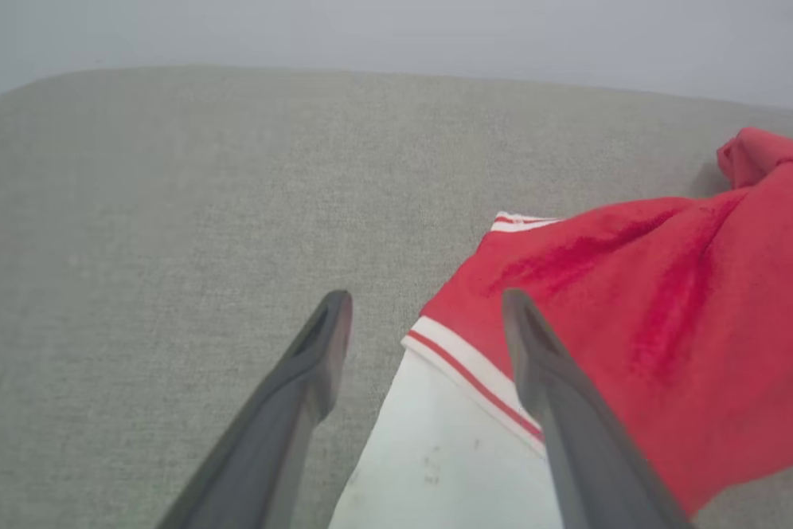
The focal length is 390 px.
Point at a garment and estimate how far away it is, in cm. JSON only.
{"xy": [746, 307], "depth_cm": 16.6}
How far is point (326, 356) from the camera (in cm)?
8.2
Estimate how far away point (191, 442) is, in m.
0.159
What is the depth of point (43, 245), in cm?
20.9
